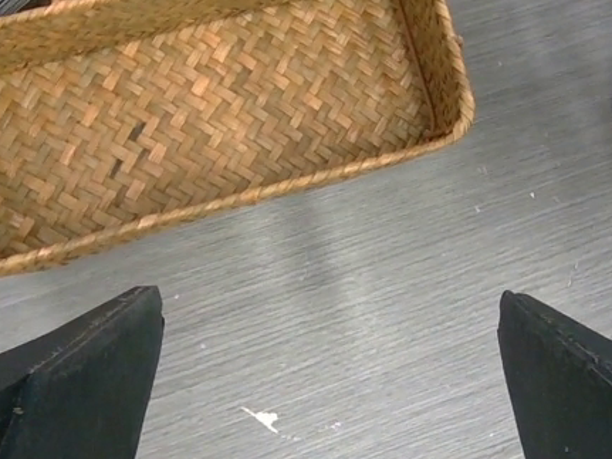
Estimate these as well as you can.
Looking through the camera, pixel <259, 378> is about 34.0 cm away.
The distance separating pixel <114, 68> and pixel <68, 172> is roughly 6.0 cm.
The vector from pixel <239, 309> to pixel <259, 378> has a length of 4.0 cm.
The photo places pixel <297, 158> at a depth of 33.9 cm.
The camera sees pixel <239, 309> at a depth of 33.9 cm.
Pixel <114, 68> appears at a camera distance of 33.2 cm.
The estimated distance from pixel <297, 158> to pixel <608, 441> is 26.6 cm.
